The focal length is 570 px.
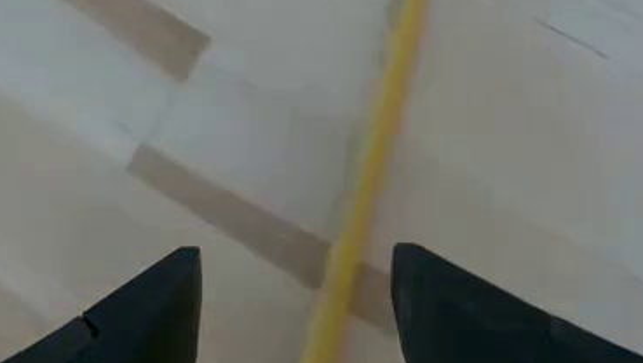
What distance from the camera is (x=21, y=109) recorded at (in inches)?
6.05

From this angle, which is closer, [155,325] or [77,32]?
[155,325]

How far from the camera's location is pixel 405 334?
10.1cm

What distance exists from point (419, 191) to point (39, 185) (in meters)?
0.10

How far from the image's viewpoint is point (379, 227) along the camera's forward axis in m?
0.15

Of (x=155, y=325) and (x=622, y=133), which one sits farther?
(x=622, y=133)

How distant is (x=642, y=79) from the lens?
158 mm

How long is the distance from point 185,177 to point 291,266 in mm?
37

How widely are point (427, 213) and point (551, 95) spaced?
0.05 m

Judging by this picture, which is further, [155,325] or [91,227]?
[91,227]

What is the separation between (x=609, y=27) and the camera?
0.16 m

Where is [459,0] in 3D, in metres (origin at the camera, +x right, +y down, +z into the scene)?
(0.038, -0.050, 0.162)

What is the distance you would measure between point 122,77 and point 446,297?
0.11 metres

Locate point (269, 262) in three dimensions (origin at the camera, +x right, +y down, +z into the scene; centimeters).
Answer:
(-1.4, 2.1, 14.7)

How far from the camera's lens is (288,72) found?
0.515 ft

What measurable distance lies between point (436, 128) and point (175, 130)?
7.1 cm

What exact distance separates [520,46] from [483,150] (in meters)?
0.03

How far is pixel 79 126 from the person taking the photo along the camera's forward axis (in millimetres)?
153

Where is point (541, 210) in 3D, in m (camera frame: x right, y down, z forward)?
(0.055, 0.007, 0.151)

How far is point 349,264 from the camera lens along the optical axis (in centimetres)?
14.7

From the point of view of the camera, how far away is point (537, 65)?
158 millimetres
